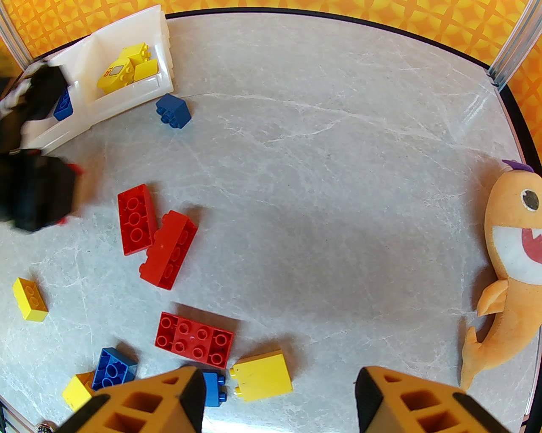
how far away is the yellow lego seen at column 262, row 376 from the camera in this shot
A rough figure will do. 19 cm
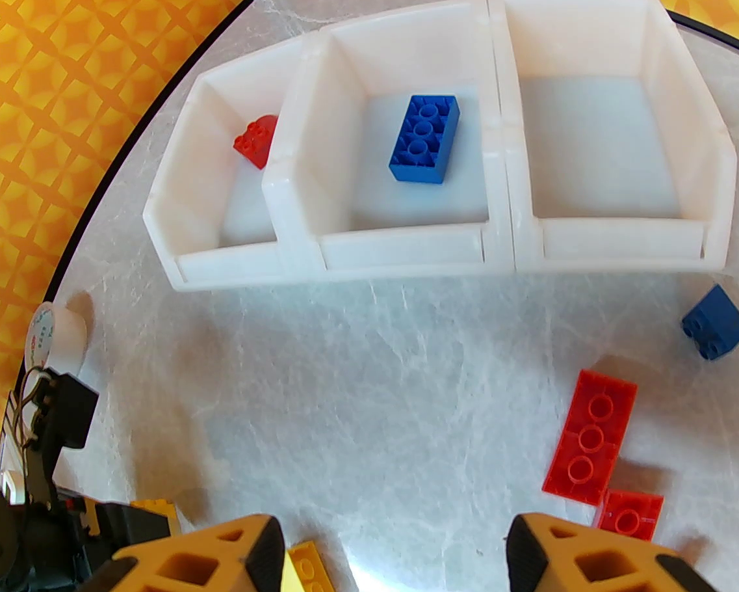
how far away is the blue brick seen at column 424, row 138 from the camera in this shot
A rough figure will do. 27 cm
